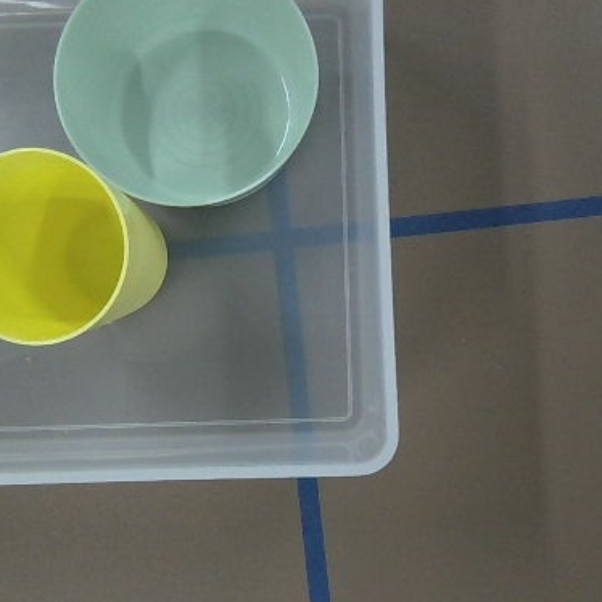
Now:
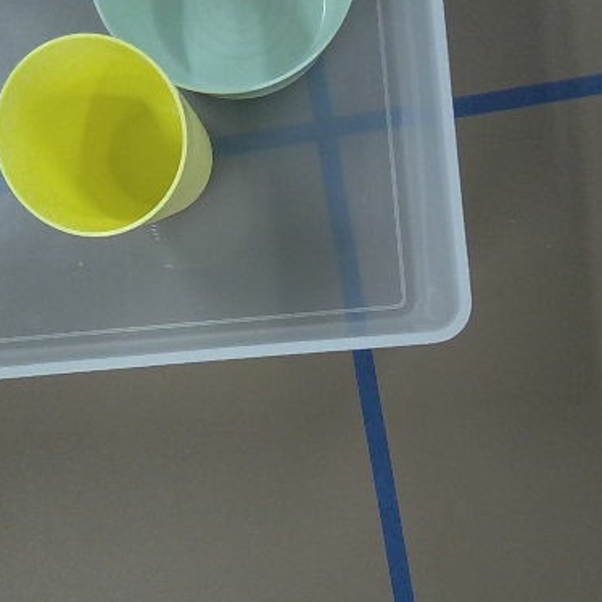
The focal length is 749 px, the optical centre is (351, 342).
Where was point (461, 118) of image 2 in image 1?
[422, 236]
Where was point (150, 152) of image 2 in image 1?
[108, 251]
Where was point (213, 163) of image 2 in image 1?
[167, 268]
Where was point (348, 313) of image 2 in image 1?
[294, 423]
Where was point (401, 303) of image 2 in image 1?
[347, 416]
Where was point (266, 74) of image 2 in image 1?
[226, 186]
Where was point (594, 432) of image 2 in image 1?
[538, 560]
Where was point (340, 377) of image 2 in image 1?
[281, 489]
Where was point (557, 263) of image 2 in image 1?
[507, 385]
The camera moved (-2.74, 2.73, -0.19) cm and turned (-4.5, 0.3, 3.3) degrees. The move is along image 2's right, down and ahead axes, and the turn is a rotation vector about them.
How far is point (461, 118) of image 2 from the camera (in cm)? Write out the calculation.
Match in image 1: (422, 236)
Lens distortion: small
Corrected for the turn = (422, 236) rotated by (4.5, -0.3, -3.3) degrees = (411, 171)
Shift in y = 171 − 118 = 53 px
Pixels from centre = 171 − 342 = -171 px
Depth = (focal length × move down − pixels from centre × move ahead) ÷ shift = (749 × 2.73 − (-171) × (-0.19)) ÷ 53 = (2044.77 − 32.49) ÷ 53 = 2012.28 ÷ 53 = 38.0 cm
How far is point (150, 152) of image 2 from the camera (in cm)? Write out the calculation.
Match in image 1: (108, 251)
Lens distortion: small
Corrected for the turn = (108, 251) rotated by (4.5, -0.3, -3.3) degrees = (94, 205)
Shift in x = 94 − 150 = -56 px
Pixels from centre = 94 − 351 = -257 px
Depth = (focal length × move right − pixels from centre × move ahead) ÷ shift = (749 × (-2.74) − (-257) × (-0.19)) ÷ (-56) = (-2052.26 − 48.83) ÷ (-56) = -2101.09 ÷ (-56) = 37.5 cm
